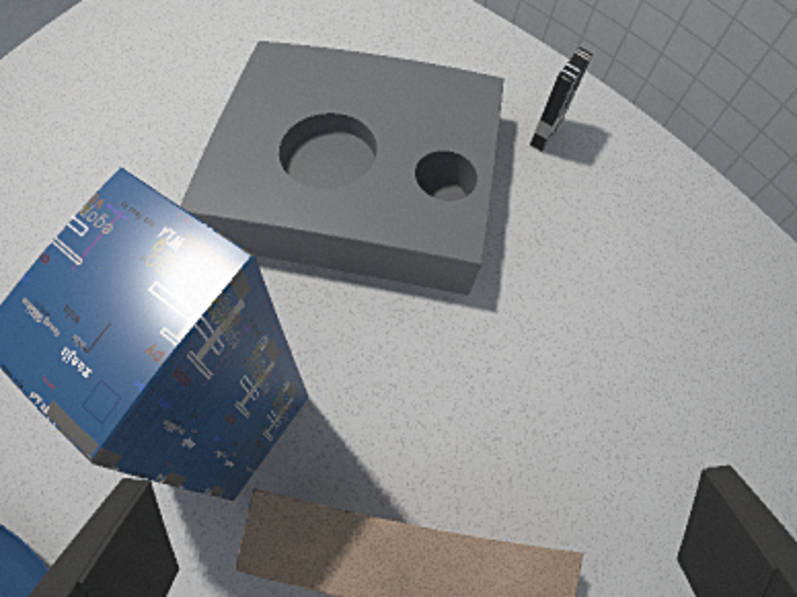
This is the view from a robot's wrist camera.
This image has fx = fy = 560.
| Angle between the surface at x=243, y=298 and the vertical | 0° |
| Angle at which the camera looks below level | 66° |
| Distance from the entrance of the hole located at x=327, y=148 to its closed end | 1.6 cm |
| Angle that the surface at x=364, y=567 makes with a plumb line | 90° |
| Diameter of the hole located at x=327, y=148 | 5.4 cm |
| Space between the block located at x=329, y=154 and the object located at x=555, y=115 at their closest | 2.7 cm |
